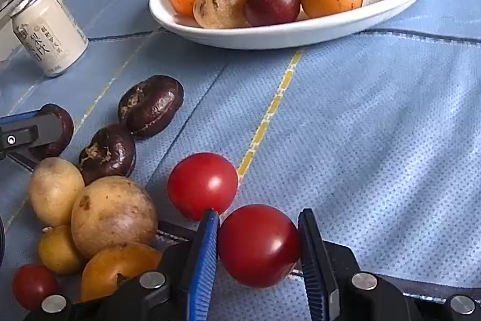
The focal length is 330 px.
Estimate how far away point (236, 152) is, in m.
0.180
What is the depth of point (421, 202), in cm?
13.3
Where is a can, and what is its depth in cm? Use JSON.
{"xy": [47, 29], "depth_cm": 27.6}
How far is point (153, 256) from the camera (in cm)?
12.1
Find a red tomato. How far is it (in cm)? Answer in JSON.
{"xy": [258, 242], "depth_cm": 10.6}
